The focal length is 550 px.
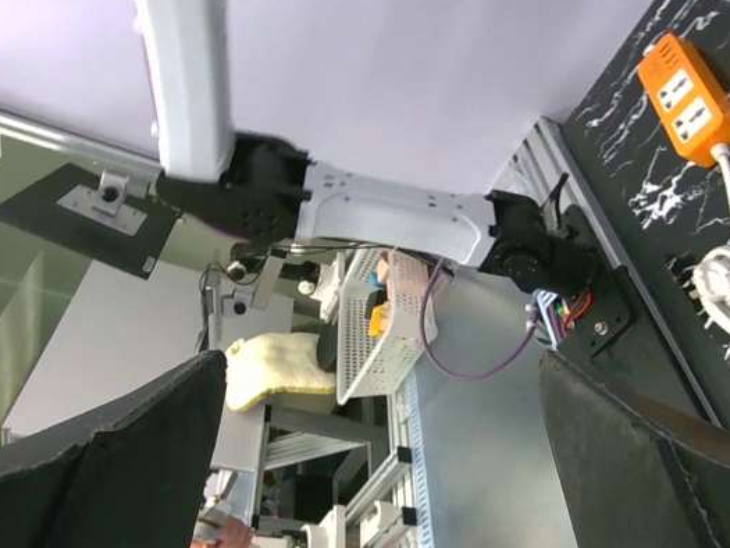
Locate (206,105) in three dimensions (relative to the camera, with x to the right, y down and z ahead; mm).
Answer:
(-123, -131, 432)

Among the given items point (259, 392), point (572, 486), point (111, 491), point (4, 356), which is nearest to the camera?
point (111, 491)

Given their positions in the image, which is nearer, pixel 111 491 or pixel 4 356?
pixel 111 491

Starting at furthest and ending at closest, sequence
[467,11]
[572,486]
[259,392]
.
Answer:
[259,392] > [467,11] > [572,486]

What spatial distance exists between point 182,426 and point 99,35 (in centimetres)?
77.8

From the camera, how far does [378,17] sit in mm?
726

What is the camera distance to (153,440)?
0.343 feet

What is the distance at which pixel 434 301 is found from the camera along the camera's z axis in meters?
1.003

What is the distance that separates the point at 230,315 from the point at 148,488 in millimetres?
967

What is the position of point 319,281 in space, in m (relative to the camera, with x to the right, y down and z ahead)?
(-0.135, 0.024, 1.635)

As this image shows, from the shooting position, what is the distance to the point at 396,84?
0.790 meters

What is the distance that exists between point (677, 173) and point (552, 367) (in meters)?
0.499

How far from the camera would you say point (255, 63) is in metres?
0.768

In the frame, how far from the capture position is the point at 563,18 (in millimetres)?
724

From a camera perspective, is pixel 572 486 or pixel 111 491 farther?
pixel 572 486

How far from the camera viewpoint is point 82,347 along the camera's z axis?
241.5 centimetres

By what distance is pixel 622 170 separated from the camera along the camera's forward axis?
617mm

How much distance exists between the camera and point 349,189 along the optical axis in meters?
0.511

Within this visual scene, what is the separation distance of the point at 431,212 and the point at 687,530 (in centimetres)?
46.3

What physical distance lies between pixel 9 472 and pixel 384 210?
17.90 inches

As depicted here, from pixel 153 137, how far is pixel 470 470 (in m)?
0.676

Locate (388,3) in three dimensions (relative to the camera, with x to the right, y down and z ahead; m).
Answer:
(0.031, -0.352, 0.713)

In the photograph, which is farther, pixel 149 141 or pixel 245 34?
pixel 149 141
